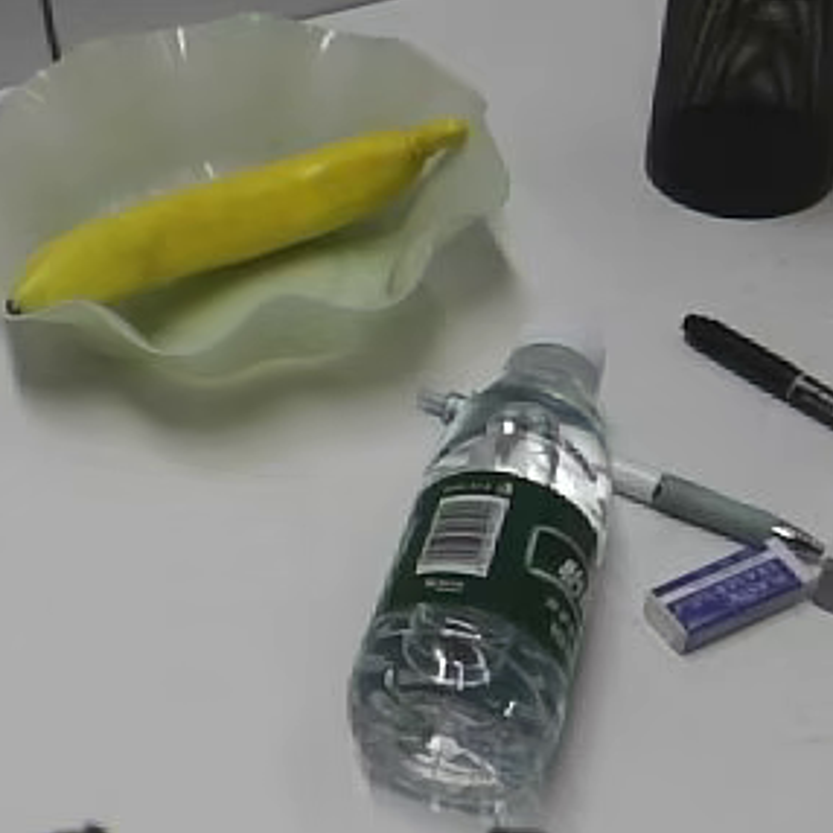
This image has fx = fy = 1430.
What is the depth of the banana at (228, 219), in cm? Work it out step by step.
Actual size ≈ 17.0 cm
Edge pixels: (14, 284), (430, 159)
Size in pixels = √((430 - 14)² + (284 - 159)²) = 434 px
Distance = focal length × actual size / size in pixels = 1430 × 17.0 / 434 = 56.0 cm
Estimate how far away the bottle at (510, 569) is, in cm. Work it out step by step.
Actual size ≈ 5.4 cm
Edge pixels: (400, 546), (588, 586)
Size in pixels = √((588 - 400)² + (586 - 546)²) = 192 px
Distance = focal length × actual size / size in pixels = 1430 × 5.4 / 192 = 40.2 cm
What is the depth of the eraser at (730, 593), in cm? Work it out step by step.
Actual size ≈ 5.1 cm
Edge pixels: (653, 627), (800, 563)
Size in pixels = √((800 - 653)² + (627 - 563)²) = 160 px
Distance = focal length × actual size / size in pixels = 1430 × 5.1 / 160 = 45.6 cm
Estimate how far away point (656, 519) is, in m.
0.477
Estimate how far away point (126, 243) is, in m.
0.527
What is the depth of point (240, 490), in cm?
50.0
